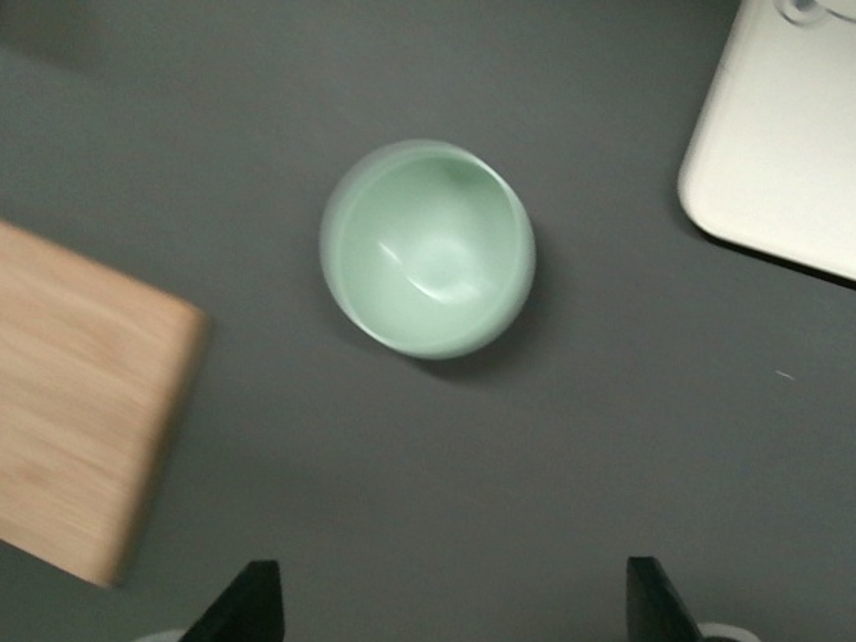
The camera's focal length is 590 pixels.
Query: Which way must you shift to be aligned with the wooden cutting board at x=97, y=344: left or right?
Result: left
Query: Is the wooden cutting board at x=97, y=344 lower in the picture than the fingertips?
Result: no
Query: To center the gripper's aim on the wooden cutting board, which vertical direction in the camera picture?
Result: up
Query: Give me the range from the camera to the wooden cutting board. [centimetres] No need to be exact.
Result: 47cm
